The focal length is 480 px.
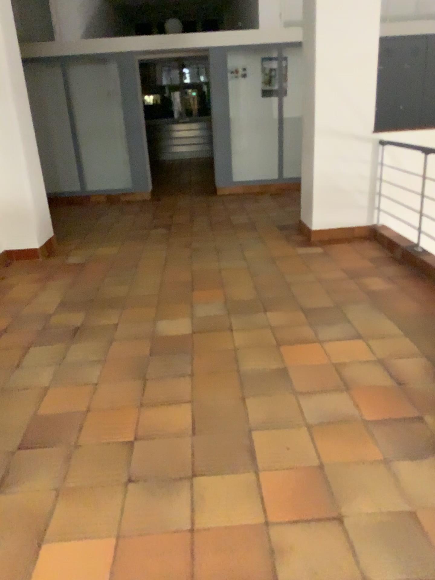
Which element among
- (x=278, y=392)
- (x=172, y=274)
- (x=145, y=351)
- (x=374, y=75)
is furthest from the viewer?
(x=374, y=75)

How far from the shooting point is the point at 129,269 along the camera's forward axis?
4273mm

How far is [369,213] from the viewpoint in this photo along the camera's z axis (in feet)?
16.0

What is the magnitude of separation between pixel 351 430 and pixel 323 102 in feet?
11.1

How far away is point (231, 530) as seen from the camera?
161cm

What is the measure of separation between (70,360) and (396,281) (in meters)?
2.45

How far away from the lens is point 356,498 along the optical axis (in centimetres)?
169

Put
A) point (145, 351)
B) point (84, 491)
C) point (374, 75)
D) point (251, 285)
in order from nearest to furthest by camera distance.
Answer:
1. point (84, 491)
2. point (145, 351)
3. point (251, 285)
4. point (374, 75)

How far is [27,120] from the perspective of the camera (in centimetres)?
463

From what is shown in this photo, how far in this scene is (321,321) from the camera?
121 inches

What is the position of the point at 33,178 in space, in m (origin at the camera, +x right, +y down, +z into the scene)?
(-1.80, -1.03, 4.68)

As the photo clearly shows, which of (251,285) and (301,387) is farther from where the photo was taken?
(251,285)

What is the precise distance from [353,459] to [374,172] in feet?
11.6

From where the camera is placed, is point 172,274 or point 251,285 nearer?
point 251,285

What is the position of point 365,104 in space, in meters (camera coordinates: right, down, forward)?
(1.40, -1.69, 4.48)

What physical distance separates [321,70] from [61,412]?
3.71m

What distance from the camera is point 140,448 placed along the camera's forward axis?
2.01 m

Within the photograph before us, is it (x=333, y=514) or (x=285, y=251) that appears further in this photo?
(x=285, y=251)

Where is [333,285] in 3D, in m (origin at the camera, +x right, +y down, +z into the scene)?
(0.90, 0.01, 3.66)

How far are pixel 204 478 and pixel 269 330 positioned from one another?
51.4 inches

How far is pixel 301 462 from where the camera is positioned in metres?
1.88

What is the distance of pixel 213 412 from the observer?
7.31 feet

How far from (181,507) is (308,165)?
3.74 m
